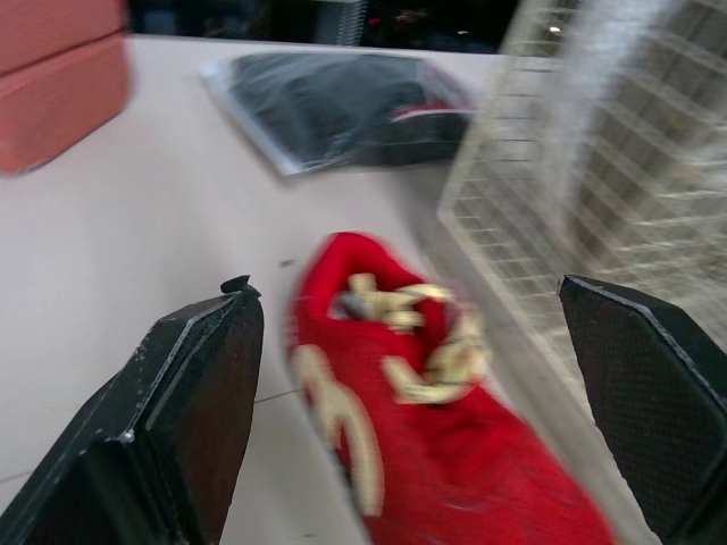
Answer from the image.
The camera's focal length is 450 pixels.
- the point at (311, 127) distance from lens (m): 0.32
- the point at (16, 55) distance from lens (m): 0.21
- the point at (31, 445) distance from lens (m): 0.15
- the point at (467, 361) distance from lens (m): 0.18
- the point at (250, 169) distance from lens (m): 0.29
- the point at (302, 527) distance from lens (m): 0.15
